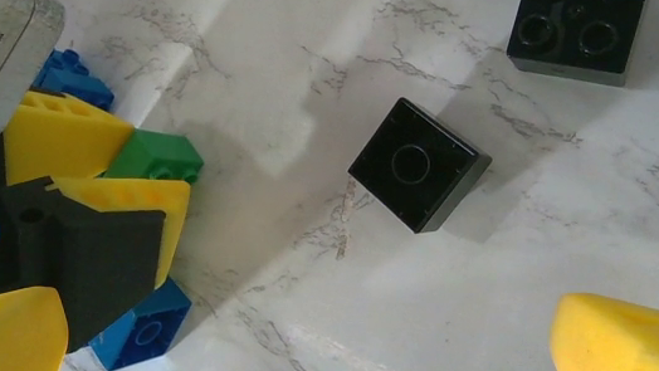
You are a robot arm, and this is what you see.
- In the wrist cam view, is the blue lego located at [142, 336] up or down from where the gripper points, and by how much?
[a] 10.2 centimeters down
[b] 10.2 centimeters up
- [a]
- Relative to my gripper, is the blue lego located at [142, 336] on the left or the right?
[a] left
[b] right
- [a]
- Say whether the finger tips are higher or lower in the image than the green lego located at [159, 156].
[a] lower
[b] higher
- [a]
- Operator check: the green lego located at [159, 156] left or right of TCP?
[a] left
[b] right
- [a]
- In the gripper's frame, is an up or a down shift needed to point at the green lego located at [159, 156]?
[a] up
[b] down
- [b]
